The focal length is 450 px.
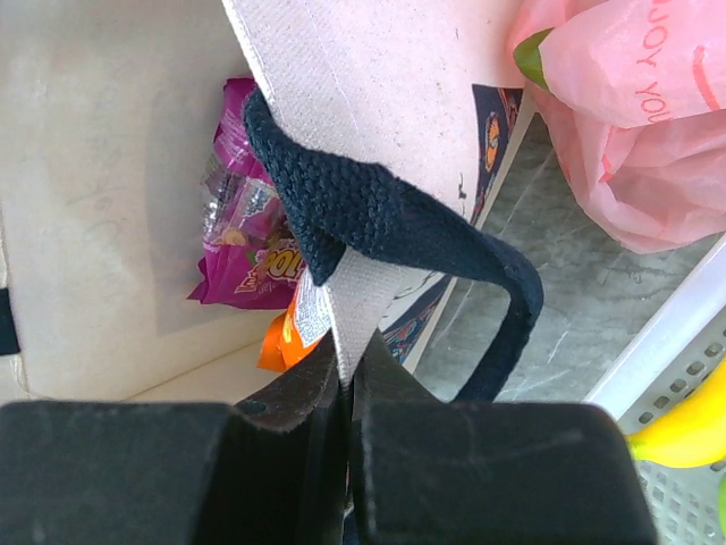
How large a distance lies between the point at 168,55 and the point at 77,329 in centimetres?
17.1

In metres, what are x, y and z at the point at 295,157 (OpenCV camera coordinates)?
(-0.015, -0.022, 0.085)

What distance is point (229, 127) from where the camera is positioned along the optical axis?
0.261 meters

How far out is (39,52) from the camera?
208 millimetres

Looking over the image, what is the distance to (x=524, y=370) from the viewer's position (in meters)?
0.342

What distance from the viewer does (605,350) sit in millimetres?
309

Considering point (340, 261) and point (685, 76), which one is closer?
point (340, 261)

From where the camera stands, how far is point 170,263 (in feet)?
1.001

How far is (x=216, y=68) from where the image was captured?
0.880 ft

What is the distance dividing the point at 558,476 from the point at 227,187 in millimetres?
272

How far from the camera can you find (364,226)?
88 mm

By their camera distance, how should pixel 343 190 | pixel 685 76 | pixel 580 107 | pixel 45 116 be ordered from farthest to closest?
pixel 45 116 → pixel 580 107 → pixel 685 76 → pixel 343 190

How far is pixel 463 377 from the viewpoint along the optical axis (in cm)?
37.1

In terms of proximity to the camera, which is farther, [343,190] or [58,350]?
[58,350]

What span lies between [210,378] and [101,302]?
0.315ft

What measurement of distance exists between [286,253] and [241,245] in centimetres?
3.5

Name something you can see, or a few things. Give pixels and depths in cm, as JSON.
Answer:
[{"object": "dark strap handle", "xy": [386, 217], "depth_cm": 8.8}]

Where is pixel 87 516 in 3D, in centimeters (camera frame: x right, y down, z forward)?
(-1.9, 1.6, 2.9)
